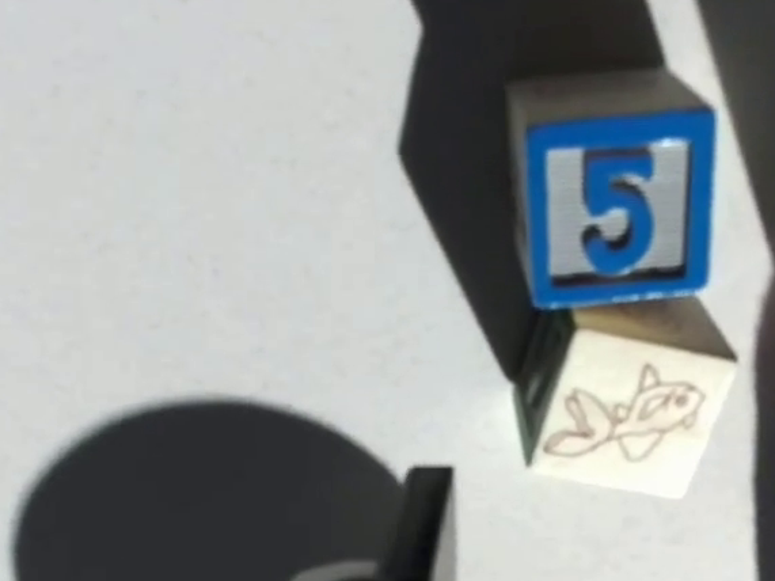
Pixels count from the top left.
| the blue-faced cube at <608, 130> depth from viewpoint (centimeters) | 15 |
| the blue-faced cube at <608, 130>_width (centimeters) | 3 |
